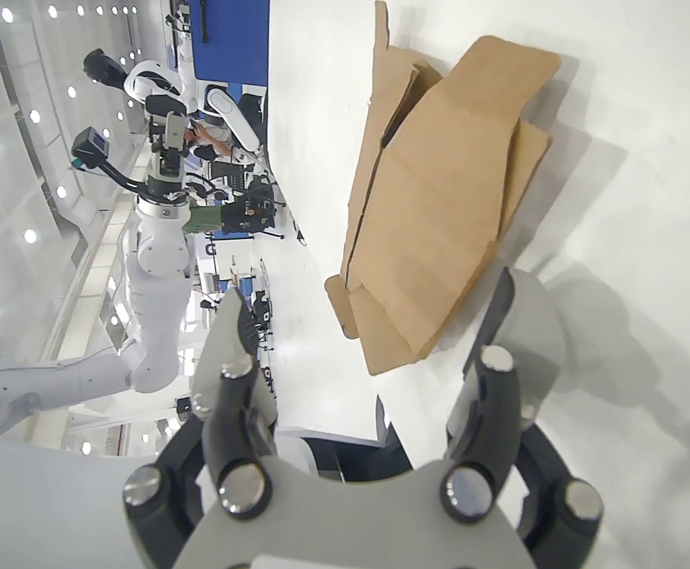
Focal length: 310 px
1. Measure the point at (190, 557) to the point at (633, 306), straight line. Report lengths in mm. Answer in JSON.
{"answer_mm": 126}
2. Estimate the distance from the camera to the point at (656, 277). Report lengths in mm. Answer in JSON.
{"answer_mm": 81}
3. closer one? the point at (190, 557) / the point at (309, 68)
Answer in JSON.
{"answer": "point at (190, 557)"}
4. Is the point at (645, 422) at a shallower depth than the point at (295, 86)? Answer in JSON.
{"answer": true}
5. Say the depth of the point at (633, 306). Report lengths in mm. Answer in JSON.
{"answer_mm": 87}
